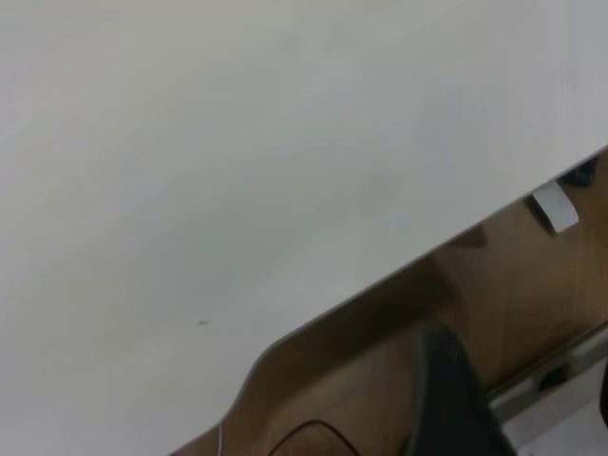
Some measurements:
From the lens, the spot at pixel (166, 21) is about 43.5 centimeters away.
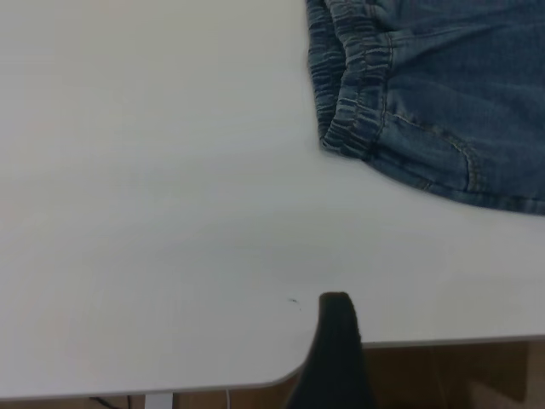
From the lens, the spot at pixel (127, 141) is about 47.3 centimeters away.
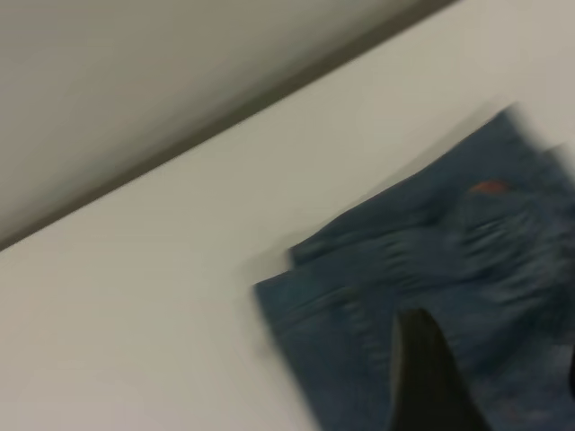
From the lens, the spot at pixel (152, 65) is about 48.0 centimeters away.
